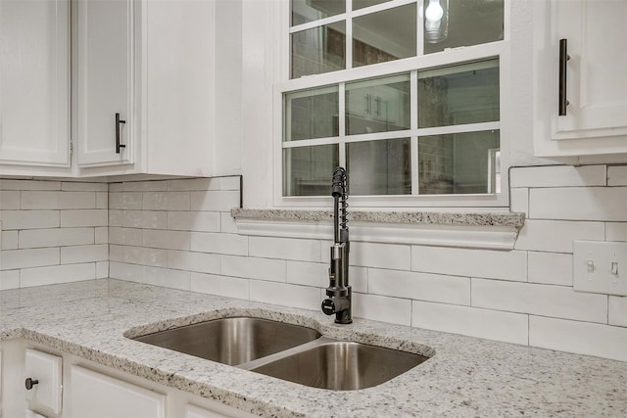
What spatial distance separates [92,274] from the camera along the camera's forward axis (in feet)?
7.99

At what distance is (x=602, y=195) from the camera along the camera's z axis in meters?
1.17

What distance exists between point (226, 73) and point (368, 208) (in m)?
0.81

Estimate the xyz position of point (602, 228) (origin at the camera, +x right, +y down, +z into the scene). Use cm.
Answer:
(67, 5, 117)

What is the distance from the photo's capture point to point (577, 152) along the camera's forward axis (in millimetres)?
956

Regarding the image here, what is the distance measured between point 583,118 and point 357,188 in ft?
2.88

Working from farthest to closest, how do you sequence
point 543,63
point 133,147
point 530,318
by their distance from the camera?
1. point 133,147
2. point 530,318
3. point 543,63

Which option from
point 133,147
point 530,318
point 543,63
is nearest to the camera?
point 543,63

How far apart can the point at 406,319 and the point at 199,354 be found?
68cm

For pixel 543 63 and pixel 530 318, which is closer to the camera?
pixel 543 63

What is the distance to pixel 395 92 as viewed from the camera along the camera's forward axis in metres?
1.67

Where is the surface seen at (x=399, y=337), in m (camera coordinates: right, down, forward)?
(0.23, 0.34, 1.34)

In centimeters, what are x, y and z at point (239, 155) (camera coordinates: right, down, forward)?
(-29, -21, 195)

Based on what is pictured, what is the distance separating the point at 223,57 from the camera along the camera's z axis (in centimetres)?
200

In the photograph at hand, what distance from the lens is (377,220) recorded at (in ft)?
4.97

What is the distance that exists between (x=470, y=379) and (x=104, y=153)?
59.3 inches

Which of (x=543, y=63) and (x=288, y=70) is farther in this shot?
(x=288, y=70)

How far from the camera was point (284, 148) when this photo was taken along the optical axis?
1.94m

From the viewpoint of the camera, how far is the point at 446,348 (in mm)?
1256

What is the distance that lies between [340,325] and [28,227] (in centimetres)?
155

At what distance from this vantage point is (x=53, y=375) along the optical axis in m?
1.43

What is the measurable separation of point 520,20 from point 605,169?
17.9 inches

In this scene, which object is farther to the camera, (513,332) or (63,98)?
(63,98)
